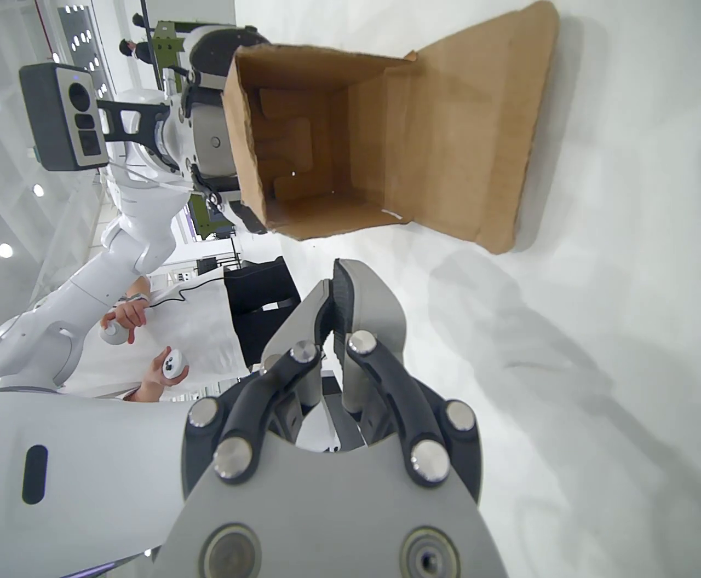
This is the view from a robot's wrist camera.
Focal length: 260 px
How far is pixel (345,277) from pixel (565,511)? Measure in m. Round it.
0.14 m
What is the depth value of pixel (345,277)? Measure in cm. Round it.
10 cm
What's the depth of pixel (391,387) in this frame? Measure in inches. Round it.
3 in
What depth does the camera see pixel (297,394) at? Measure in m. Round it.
0.08 m
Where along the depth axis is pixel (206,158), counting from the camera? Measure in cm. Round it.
21 cm
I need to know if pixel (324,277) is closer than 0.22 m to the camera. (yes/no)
no
